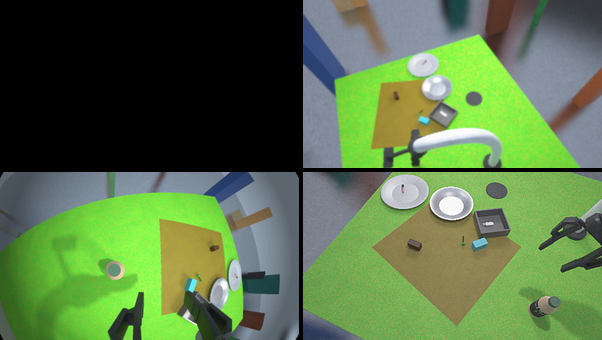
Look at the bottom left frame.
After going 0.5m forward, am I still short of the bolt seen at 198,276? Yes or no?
No.
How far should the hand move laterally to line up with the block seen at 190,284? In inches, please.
Right: 5.6in.
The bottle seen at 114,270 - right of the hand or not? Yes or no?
No.
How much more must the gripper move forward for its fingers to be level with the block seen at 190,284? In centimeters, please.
21.3cm.
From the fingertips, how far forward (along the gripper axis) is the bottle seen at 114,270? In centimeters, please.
6.7cm.
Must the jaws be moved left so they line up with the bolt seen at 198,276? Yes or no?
No.
